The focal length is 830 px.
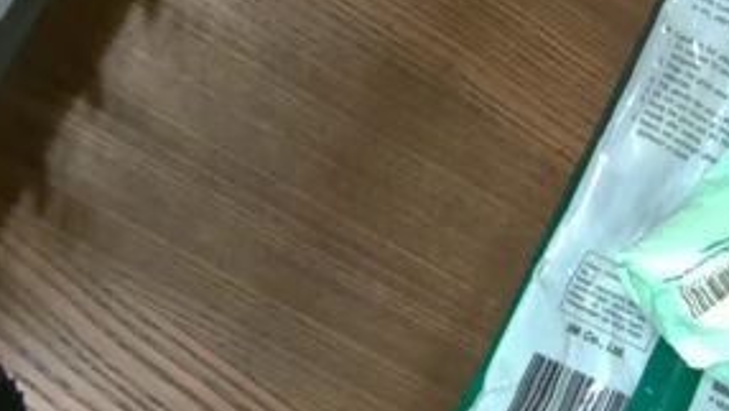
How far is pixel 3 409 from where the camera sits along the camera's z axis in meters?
0.09

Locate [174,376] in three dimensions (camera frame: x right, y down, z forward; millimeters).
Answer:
(-63, 57, 299)

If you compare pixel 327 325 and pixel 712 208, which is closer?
pixel 712 208

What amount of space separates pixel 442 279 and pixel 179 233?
0.09 m

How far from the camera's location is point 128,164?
297 mm

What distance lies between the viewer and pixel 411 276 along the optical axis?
0.29m

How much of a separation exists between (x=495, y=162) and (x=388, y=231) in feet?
0.14

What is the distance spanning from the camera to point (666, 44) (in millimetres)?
264

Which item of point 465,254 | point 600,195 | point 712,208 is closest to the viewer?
point 712,208

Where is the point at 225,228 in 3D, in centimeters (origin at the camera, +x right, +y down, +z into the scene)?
(-4.7, 0.7, 29.5)

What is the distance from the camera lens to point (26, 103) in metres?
0.30

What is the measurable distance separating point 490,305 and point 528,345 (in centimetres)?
2.3

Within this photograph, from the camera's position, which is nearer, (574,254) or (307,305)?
(574,254)

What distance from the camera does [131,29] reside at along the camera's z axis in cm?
29.4

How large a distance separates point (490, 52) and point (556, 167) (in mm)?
46

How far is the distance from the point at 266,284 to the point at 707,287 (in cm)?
14.6

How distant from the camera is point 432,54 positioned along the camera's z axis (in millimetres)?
286

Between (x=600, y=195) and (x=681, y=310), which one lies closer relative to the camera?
(x=681, y=310)

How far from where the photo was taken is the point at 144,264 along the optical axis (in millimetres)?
298

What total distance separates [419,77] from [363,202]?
0.156ft

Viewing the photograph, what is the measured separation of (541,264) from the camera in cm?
27.2

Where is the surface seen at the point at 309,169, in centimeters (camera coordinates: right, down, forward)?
(-1.8, -1.3, 29.2)

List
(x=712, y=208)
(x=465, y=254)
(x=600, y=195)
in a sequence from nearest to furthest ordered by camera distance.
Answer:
(x=712, y=208)
(x=600, y=195)
(x=465, y=254)
